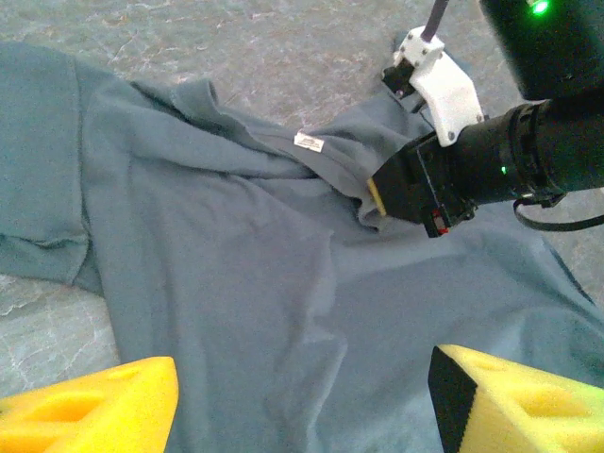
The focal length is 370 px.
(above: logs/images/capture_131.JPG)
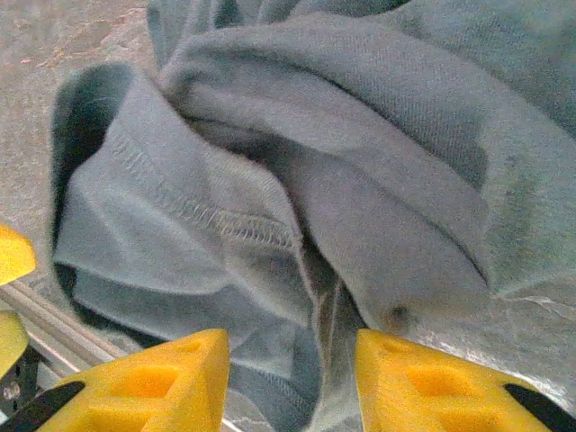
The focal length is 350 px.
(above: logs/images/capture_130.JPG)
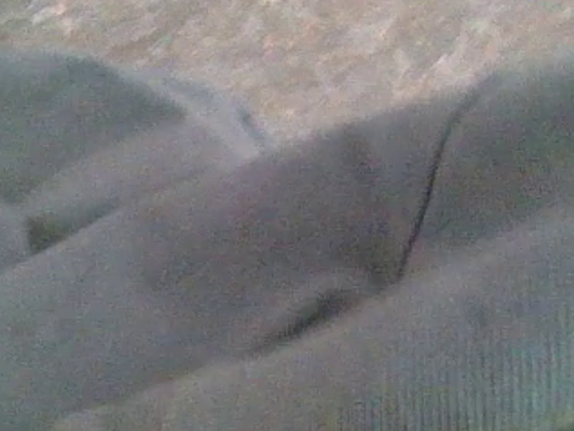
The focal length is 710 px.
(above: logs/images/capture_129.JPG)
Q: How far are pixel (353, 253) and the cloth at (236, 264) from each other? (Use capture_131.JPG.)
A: 112 millimeters.
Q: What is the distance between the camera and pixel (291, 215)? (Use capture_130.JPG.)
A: 82 millimeters.
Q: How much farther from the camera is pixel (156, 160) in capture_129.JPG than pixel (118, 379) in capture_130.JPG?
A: 144 millimeters.
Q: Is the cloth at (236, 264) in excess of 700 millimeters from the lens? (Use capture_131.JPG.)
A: No.
